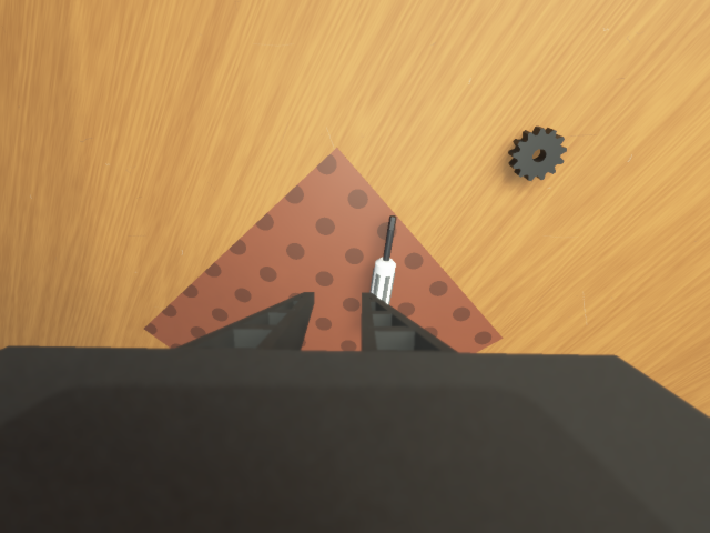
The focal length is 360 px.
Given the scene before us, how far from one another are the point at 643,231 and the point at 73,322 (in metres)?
0.499

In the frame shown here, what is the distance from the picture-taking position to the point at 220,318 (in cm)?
33.0

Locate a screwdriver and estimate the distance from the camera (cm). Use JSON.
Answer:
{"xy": [385, 268], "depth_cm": 27.3}

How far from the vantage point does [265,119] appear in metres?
0.242

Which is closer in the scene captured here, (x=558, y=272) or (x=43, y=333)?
(x=558, y=272)

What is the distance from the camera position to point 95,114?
0.249 m

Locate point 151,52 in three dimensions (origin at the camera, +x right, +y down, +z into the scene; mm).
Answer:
(-130, -136, 227)

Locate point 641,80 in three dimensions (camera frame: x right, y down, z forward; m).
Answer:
(0.174, -0.113, 0.217)

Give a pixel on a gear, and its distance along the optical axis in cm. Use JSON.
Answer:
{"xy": [544, 159], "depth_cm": 23.3}

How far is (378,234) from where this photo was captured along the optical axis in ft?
0.913

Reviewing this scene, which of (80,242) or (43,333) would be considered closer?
(80,242)

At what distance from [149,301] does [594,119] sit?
1.237 feet

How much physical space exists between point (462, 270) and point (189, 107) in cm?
23.3

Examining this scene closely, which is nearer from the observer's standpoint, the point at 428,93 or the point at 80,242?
the point at 428,93

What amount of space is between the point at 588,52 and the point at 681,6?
4.8 centimetres

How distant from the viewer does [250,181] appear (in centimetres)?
26.5

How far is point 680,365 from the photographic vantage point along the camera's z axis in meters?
0.321

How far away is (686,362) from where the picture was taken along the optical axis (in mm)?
319

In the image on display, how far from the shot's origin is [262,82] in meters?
0.232
